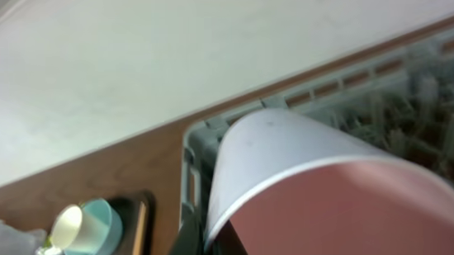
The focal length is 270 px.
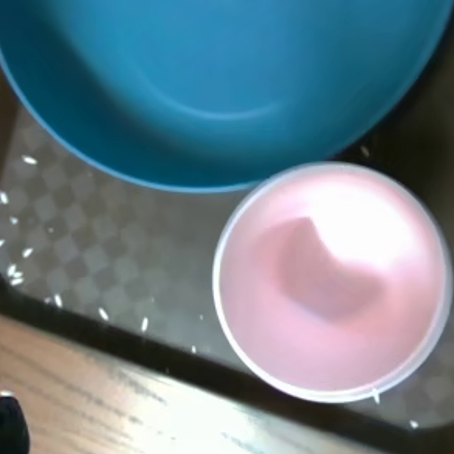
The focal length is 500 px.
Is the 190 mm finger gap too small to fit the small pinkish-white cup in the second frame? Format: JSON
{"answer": false}
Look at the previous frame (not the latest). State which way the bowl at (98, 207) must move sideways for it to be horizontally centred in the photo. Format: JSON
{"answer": "right"}
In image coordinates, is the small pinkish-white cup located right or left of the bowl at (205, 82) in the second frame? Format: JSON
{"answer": "right"}
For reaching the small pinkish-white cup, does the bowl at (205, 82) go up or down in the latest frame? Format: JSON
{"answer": "down"}
